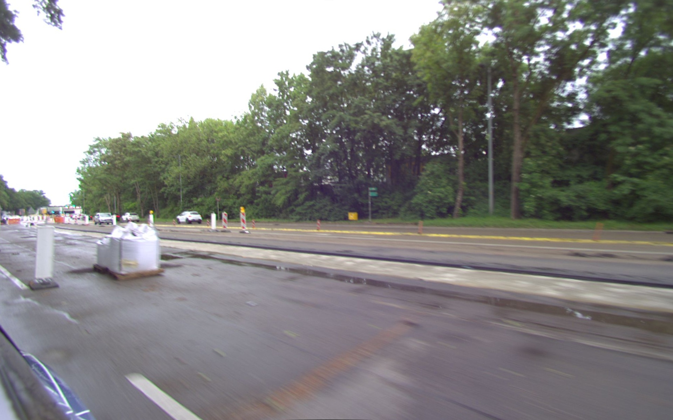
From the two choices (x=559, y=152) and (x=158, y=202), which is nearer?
(x=559, y=152)

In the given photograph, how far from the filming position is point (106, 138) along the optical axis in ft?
238

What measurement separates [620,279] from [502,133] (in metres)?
22.8

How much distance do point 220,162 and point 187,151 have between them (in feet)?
17.7

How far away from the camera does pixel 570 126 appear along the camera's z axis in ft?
77.4

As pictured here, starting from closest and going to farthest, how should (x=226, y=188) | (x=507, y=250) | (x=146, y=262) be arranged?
1. (x=146, y=262)
2. (x=507, y=250)
3. (x=226, y=188)

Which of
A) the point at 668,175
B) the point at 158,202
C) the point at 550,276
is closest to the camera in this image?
the point at 550,276

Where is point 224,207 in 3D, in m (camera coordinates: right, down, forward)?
(-13.75, -0.22, 45.02)

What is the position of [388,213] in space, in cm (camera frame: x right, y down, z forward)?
(478, 37, 2923)

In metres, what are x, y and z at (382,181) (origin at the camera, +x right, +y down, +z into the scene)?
(6.32, -3.26, 43.01)

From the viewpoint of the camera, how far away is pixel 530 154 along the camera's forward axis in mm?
22925

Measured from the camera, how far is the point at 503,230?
19879 mm

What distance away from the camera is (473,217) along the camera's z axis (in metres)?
23.5

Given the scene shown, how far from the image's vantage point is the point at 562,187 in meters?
21.5

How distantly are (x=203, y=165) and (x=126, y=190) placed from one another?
38.4 metres

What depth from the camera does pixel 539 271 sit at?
7477 mm

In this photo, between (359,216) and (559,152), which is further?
(359,216)

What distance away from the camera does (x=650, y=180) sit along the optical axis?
1762 centimetres

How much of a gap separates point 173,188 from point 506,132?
154 feet

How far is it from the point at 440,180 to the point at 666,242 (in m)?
14.8

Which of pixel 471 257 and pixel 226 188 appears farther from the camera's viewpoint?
pixel 226 188

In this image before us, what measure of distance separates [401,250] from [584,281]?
5.51 m

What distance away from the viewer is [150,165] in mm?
64899
